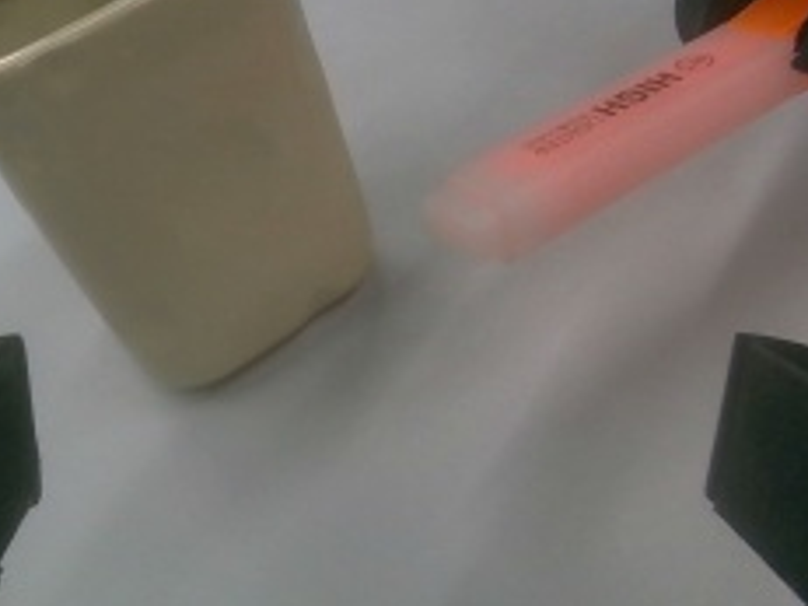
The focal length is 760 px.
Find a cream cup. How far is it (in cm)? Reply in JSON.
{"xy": [166, 145], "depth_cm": 17.0}
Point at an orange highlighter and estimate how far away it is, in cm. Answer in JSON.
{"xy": [617, 117], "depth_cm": 14.9}
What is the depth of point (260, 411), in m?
0.213
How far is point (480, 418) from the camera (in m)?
0.188
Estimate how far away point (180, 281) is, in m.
0.192
